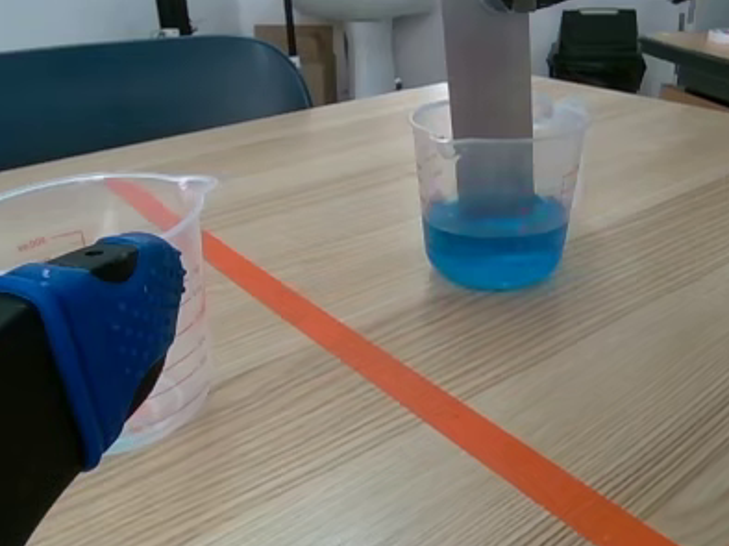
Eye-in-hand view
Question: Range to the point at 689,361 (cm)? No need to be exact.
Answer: around 32 cm

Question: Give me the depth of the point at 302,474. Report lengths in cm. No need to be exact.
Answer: around 27 cm

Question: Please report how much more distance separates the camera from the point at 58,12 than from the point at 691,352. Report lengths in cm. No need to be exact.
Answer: around 206 cm

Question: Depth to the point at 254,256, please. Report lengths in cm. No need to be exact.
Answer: around 44 cm

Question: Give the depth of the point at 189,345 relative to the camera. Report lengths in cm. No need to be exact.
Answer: around 28 cm

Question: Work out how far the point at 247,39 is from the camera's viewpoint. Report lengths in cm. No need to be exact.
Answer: around 78 cm

